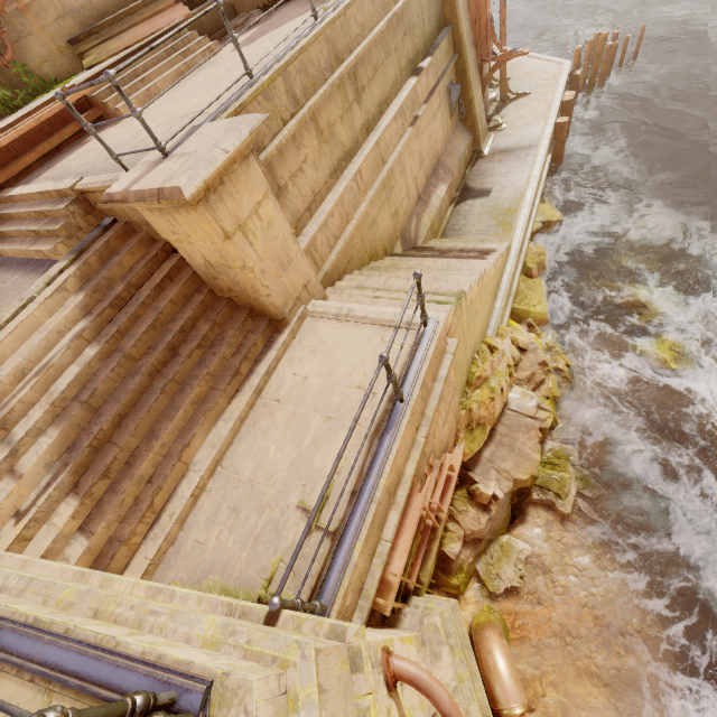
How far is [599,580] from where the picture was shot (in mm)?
6613

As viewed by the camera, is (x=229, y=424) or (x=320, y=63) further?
(x=320, y=63)

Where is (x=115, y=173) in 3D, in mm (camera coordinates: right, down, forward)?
(-3491, -2669, 5160)

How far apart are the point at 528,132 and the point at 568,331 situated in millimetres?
7851

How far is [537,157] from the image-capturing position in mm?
11867

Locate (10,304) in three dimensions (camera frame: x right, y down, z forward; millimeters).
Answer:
(-4908, -767, 5059)

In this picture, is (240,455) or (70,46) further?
(70,46)

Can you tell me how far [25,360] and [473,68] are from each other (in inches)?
554

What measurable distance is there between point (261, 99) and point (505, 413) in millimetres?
7324

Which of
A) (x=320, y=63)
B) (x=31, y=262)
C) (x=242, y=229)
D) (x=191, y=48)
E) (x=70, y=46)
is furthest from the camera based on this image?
(x=70, y=46)

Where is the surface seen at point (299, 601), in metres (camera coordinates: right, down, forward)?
(-0.47, 1.93, 2.85)

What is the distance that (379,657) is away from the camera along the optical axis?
2865 mm

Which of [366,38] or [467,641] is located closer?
[467,641]

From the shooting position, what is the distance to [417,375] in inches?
175

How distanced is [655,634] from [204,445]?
8.04 m

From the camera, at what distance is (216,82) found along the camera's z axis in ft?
21.6

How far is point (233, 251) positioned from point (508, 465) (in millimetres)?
6406

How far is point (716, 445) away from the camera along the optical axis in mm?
7488

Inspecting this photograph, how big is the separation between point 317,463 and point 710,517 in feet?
26.3

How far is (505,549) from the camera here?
692cm

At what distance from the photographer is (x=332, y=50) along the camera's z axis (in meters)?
6.44

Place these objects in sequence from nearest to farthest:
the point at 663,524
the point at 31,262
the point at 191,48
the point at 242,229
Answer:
the point at 242,229 → the point at 31,262 → the point at 663,524 → the point at 191,48

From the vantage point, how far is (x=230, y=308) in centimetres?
551
